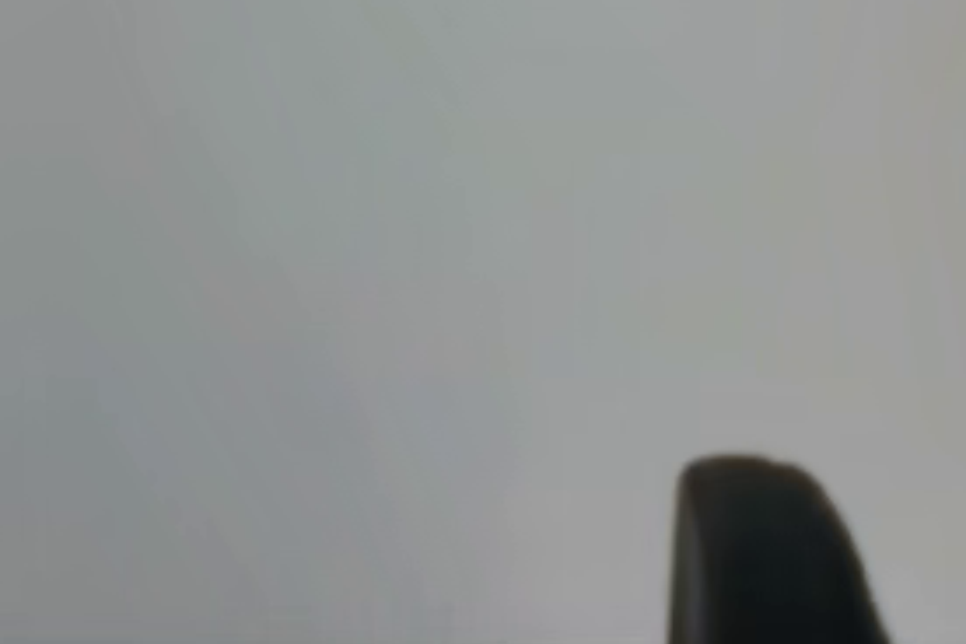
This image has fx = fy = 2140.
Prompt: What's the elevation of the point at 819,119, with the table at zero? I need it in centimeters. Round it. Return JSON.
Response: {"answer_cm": 0}

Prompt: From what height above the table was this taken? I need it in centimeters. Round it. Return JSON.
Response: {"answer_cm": 46}

